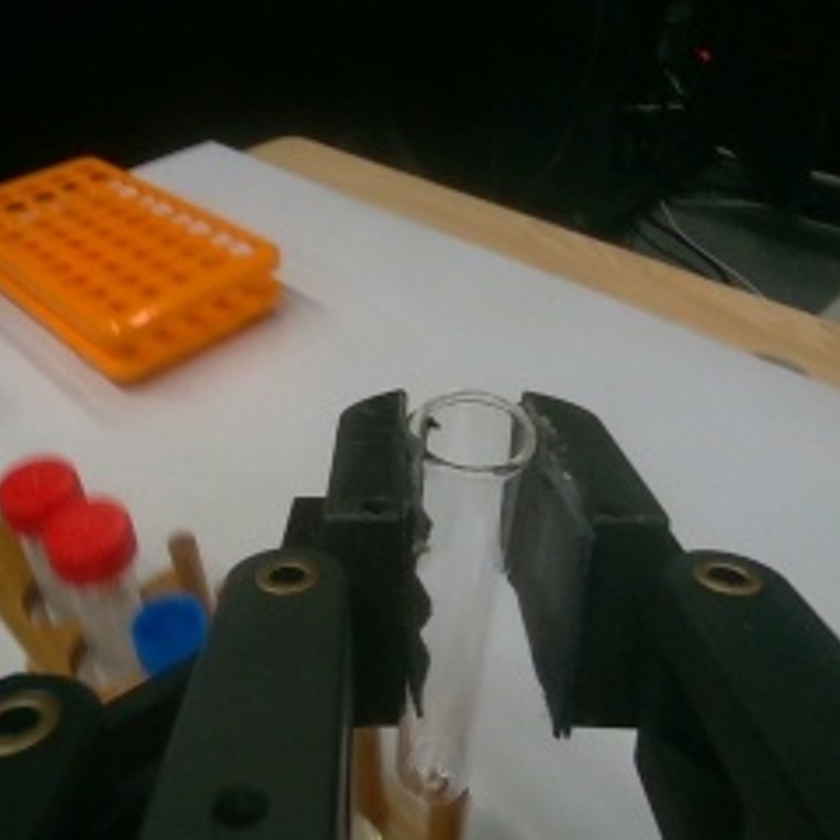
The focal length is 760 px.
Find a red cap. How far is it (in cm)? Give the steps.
Position in the image: (85, 533)
Edge pixels: (43, 542), (134, 542)
Size in the image = 134 − 43 = 91 px
Physical size ≈ 2.1 cm
Distance from the camera = focal length × physical size / size in the image = 760 × 2.1 / 91 = 17.5 cm
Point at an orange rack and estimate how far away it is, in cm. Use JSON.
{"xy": [145, 278], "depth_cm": 44.6}
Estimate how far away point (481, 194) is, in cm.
175.5
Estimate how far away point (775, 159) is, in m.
1.699
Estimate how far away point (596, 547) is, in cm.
7.6
